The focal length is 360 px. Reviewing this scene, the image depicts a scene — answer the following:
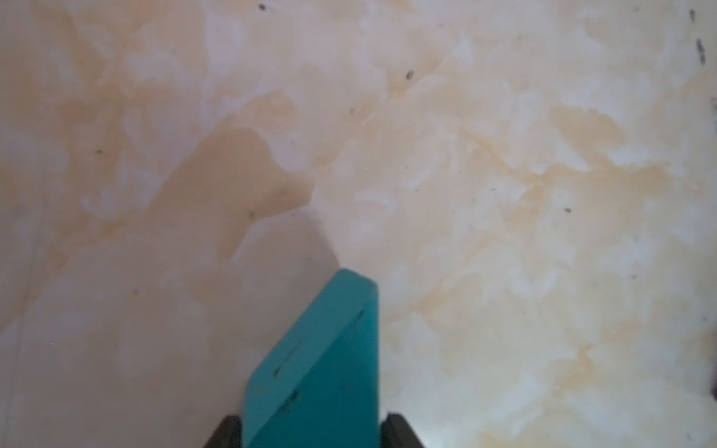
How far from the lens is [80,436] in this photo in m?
0.08

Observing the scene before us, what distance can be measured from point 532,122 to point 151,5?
11.3cm

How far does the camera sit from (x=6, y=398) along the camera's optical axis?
76 millimetres

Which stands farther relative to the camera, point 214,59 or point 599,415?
point 599,415

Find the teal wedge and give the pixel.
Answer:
(324, 361)

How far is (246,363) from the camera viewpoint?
0.306 ft

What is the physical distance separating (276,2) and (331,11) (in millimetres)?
15

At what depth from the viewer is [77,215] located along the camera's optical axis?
8.1 centimetres

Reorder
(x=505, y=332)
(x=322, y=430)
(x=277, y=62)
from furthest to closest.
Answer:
(x=505, y=332) → (x=277, y=62) → (x=322, y=430)

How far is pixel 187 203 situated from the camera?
0.290 feet

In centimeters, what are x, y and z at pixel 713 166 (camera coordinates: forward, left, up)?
(14.1, -12.0, 1.8)

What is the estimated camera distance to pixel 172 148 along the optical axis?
87mm

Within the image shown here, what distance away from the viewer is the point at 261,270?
94mm

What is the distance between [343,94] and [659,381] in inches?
5.48

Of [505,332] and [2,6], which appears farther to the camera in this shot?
[505,332]

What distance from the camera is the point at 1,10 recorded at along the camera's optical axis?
0.247ft

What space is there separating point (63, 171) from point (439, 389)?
117 mm

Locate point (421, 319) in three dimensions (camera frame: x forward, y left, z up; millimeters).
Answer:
(109, -18, -27)
